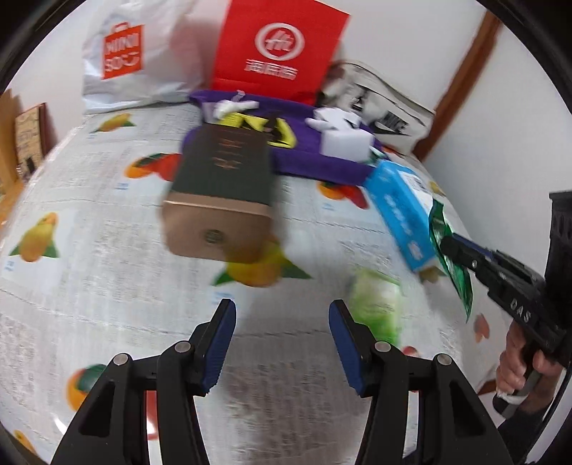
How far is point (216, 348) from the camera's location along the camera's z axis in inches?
3.31

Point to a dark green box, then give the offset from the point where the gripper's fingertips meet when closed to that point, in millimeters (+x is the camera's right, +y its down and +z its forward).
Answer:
[222,178], offset (-42, -84, 16)

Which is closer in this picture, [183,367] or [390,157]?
[183,367]

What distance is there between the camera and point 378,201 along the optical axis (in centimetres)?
29.4

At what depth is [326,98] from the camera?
0.41 meters

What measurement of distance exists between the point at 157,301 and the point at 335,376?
0.15 m

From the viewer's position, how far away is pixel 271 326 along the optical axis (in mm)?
162

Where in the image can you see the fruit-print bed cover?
[107, 286]

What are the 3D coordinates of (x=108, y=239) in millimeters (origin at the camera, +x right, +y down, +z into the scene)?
(-156, -8, 152)

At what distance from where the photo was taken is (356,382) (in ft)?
0.22

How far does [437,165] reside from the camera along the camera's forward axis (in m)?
0.61

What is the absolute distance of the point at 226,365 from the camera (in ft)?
0.45

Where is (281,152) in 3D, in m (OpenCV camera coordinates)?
(-0.001, -0.111, 0.238)

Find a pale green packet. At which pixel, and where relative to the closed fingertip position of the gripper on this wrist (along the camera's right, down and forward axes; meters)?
(375, 304), offset (0.081, 0.014, 0.043)

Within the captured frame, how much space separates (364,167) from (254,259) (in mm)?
217

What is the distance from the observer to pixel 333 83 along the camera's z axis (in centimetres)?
39.4

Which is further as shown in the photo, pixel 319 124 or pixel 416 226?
pixel 319 124

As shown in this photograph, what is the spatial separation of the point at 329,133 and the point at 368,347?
0.956 ft

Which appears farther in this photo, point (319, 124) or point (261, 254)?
point (319, 124)

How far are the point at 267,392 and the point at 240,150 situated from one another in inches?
7.54
